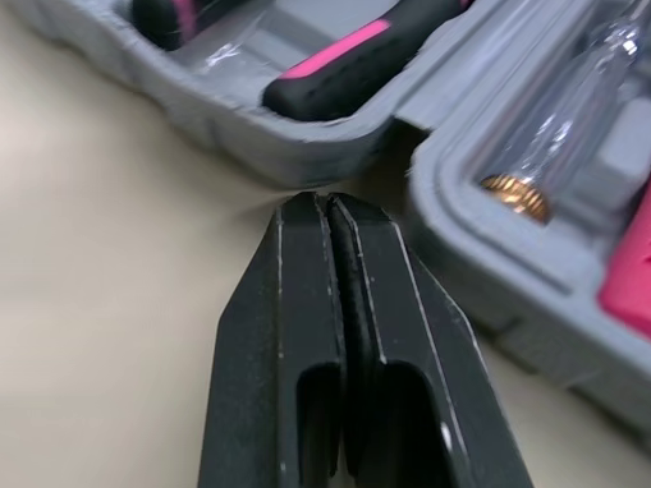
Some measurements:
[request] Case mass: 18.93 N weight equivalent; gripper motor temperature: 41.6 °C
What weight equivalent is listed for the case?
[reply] The case's listed weight equivalent is 18.93 N.
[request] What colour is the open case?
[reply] Grey
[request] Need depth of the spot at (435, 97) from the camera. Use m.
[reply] 0.091 metres
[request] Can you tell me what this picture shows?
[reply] A black gripper points toward an open moulded case on a pale surface, with black and pink handles on one side and a plastic-wrapped item with a gold-coloured end on the other.
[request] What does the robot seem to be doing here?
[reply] The gripper seems to be moving close to an open case of tools, with its jaws closed or nearly closed.
